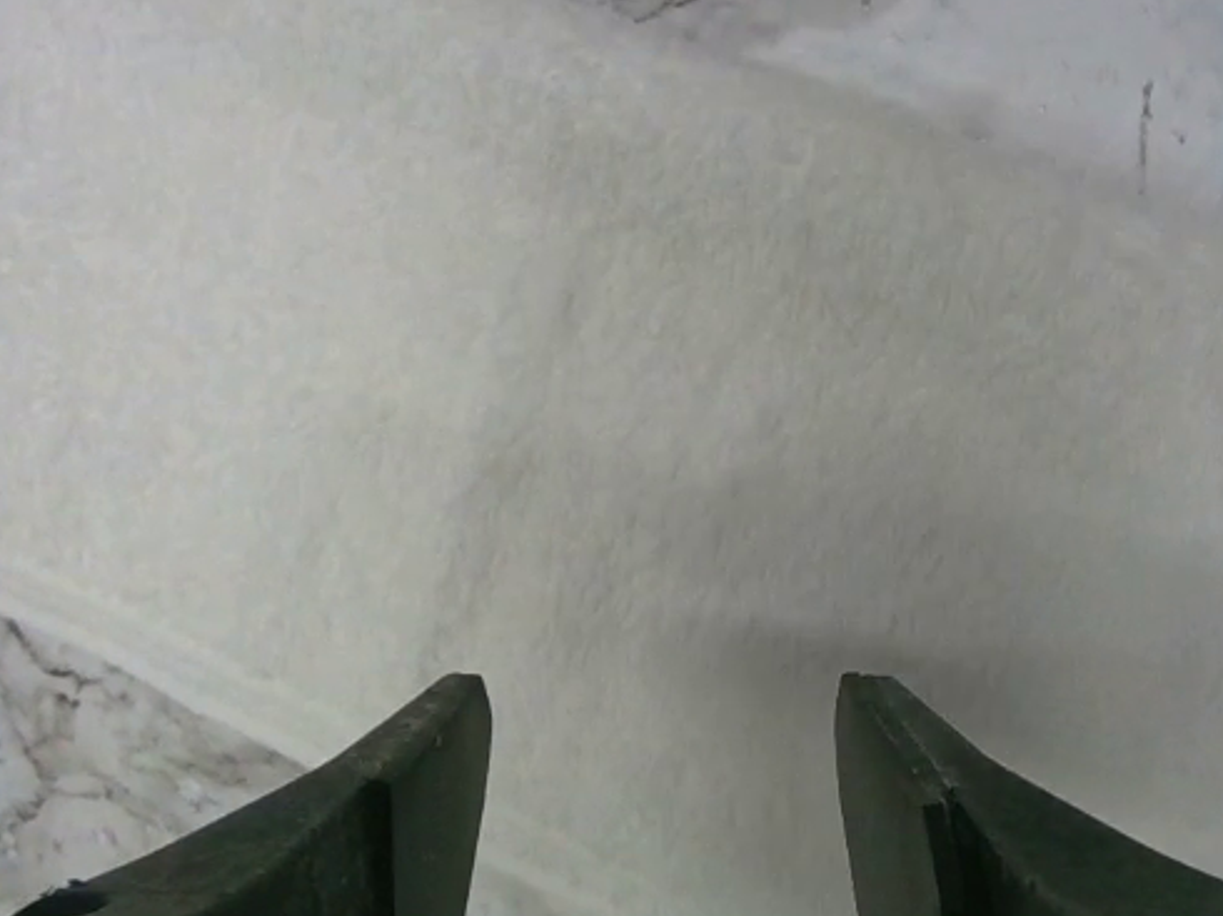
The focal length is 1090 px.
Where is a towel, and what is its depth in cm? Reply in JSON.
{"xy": [378, 330], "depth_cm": 20.0}
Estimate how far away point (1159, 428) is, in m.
0.162
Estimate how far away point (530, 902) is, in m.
0.222
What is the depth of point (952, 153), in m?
0.162
